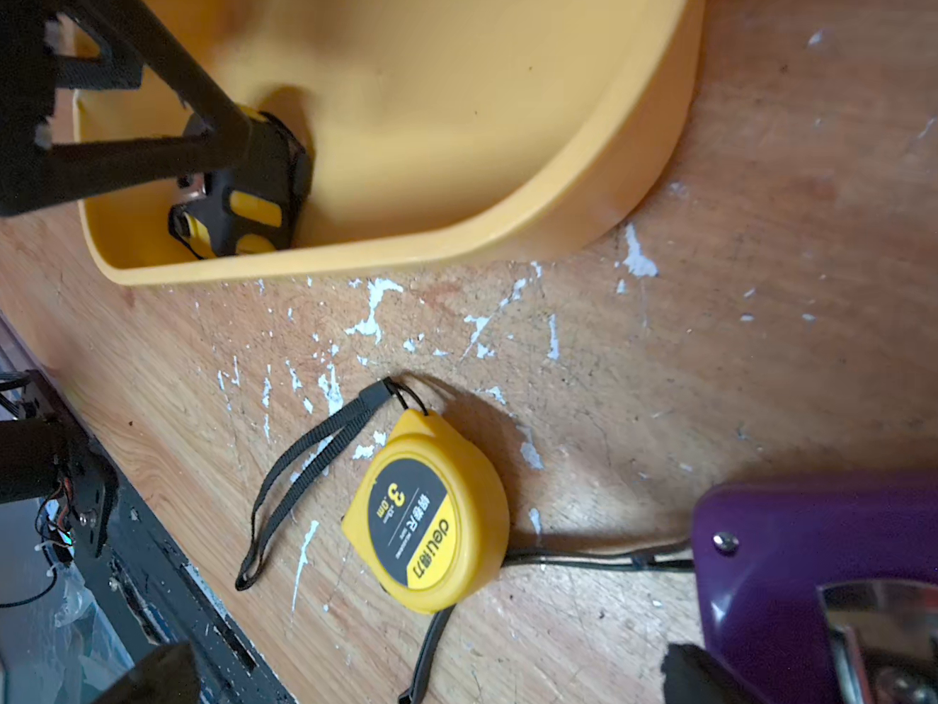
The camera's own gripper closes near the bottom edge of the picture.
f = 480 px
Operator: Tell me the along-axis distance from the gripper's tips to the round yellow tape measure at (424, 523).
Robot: Approximately 5.9 centimeters.
